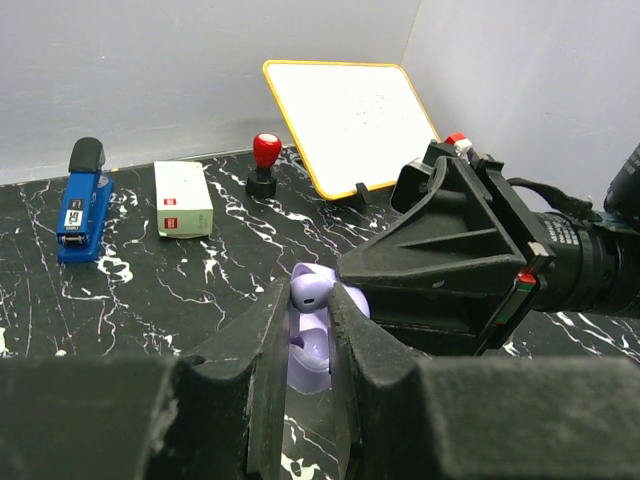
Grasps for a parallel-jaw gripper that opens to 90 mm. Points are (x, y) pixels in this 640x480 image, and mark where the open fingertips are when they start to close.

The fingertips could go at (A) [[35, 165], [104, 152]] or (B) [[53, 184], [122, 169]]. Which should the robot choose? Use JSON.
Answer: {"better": "B", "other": "slips"}

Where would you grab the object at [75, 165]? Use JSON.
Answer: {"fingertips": [[58, 198], [108, 199]]}

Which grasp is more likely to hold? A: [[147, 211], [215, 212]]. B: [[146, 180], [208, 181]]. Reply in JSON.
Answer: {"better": "A", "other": "off_balance"}

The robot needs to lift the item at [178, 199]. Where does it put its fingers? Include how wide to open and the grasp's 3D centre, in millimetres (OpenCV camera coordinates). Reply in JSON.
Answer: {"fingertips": [[146, 205], [214, 204]], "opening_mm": 75, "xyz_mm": [-151, -43, 451]}

